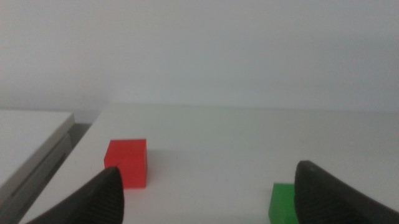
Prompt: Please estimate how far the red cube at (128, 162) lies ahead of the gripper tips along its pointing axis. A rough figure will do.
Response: 22cm.

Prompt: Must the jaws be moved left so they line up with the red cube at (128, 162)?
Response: Yes.

